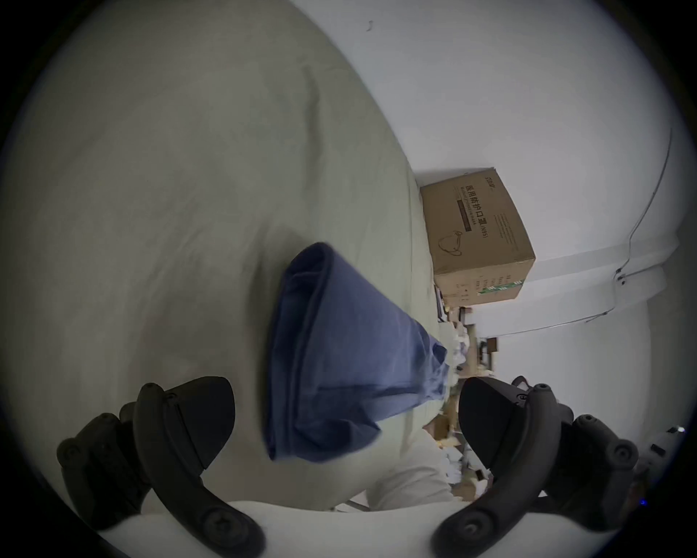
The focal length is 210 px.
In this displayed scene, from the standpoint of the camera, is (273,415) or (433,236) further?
(433,236)

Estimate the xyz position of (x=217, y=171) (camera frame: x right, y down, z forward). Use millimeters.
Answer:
(-85, -70, 104)

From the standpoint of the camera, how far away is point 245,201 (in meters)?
0.123

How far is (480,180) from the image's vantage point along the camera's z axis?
919 millimetres

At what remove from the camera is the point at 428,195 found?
3.505 ft

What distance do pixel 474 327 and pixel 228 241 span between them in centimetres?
208.2

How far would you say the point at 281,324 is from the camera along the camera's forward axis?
0.423ft

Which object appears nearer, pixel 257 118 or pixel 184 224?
pixel 184 224

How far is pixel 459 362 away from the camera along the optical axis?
811mm

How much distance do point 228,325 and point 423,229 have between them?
87.8 centimetres

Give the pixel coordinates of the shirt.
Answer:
(339, 357)

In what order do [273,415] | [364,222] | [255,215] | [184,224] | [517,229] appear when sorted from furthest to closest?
[517,229] > [364,222] > [255,215] > [273,415] > [184,224]

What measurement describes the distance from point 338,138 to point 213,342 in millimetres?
306

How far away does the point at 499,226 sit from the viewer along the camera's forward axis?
782 mm

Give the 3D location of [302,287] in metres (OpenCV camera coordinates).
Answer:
(-0.033, 0.005, 0.142)

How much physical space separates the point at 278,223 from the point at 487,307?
334.0 centimetres

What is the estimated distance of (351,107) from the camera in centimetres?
35.8

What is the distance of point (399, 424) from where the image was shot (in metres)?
0.315
